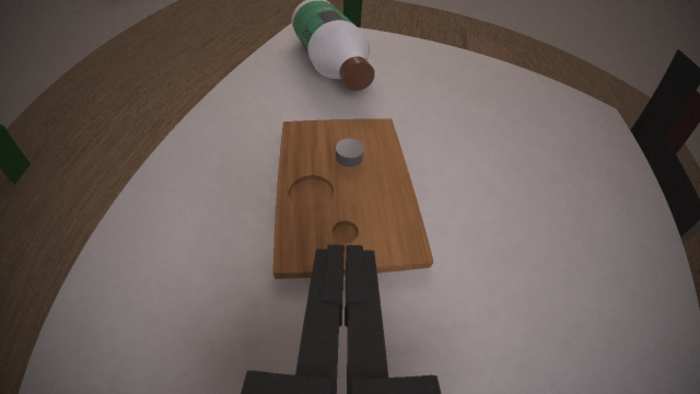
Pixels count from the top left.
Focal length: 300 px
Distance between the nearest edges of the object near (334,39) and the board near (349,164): 33 mm
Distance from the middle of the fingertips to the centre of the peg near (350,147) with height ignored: 108 mm
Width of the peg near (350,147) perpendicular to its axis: 21 mm
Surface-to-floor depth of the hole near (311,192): 4 mm
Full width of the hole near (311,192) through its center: 31 mm
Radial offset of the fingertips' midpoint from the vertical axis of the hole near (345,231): 43 mm
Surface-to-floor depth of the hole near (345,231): 5 mm
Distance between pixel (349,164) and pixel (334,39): 135 mm
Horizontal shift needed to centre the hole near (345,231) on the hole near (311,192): 38 mm
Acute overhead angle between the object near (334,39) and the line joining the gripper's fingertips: 70 degrees
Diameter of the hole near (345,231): 16 mm
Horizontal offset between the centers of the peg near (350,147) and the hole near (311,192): 43 mm
